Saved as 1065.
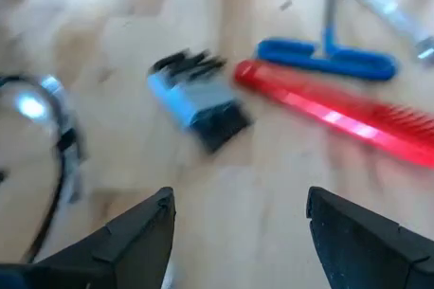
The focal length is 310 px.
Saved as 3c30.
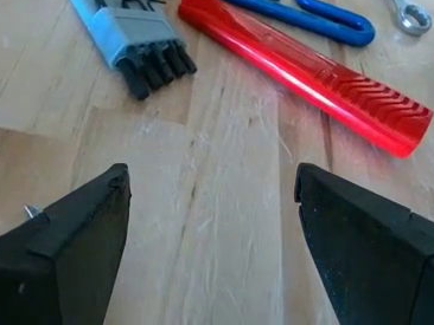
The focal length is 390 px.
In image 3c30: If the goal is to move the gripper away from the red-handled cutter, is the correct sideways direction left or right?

Left.

